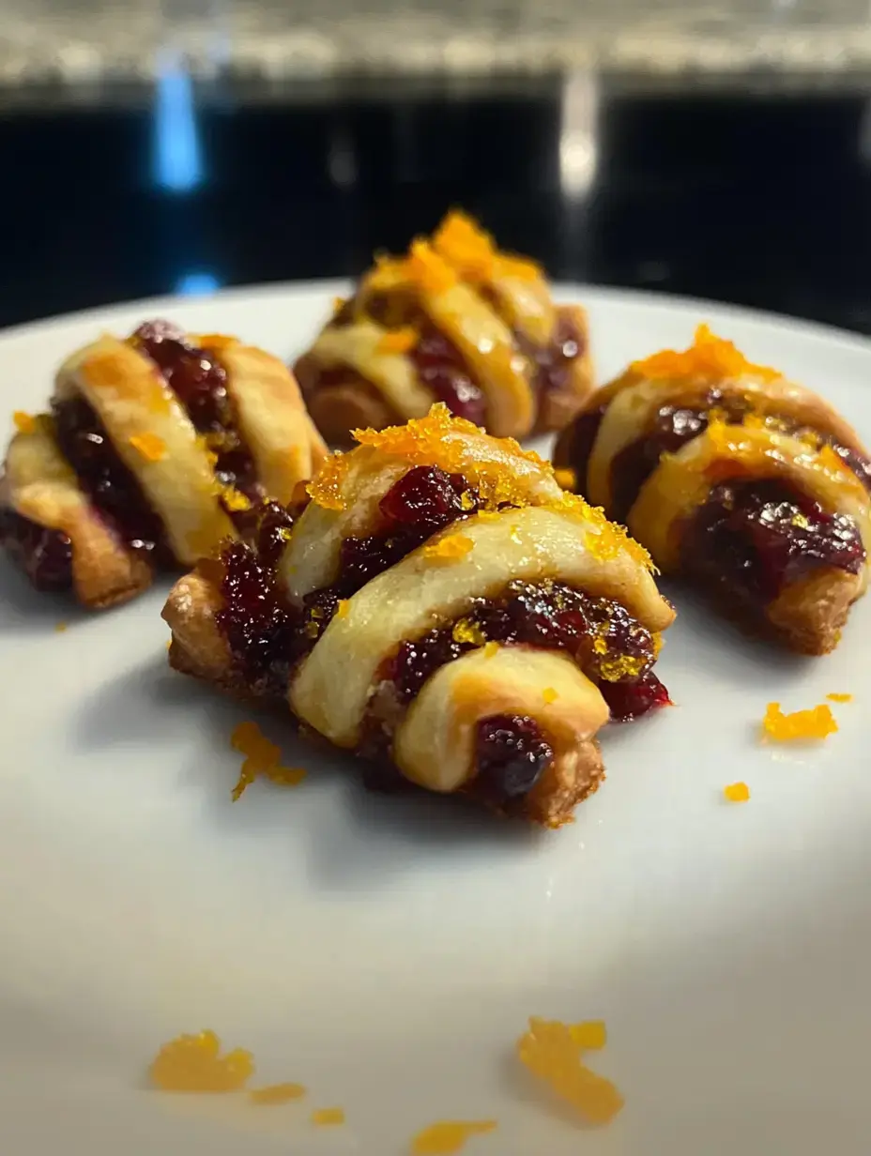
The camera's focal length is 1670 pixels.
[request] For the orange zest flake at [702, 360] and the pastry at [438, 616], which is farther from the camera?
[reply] The orange zest flake.
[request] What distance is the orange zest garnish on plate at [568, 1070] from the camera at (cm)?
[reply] 16.1 centimeters.
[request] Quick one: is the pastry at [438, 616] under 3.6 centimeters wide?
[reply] No.
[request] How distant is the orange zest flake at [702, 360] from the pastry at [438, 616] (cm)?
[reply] 6.4 centimeters.
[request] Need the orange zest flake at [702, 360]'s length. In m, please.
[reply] 0.020 meters.
